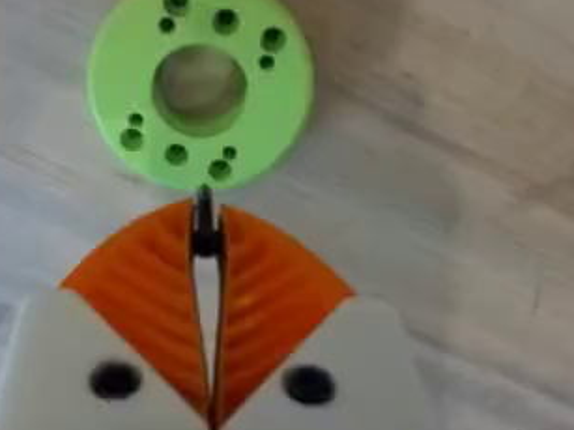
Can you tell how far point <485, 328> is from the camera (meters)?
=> Somewhere near 0.360 meters.
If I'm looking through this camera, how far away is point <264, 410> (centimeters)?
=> It's roughly 11.4 centimeters from the lens.
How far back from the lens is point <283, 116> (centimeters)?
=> Point <283, 116> sits about 27.4 centimeters away.
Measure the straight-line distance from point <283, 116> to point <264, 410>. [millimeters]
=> Roughly 175 millimeters in a straight line.
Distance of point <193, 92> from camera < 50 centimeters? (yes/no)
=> Yes
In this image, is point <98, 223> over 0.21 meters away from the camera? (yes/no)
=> Yes
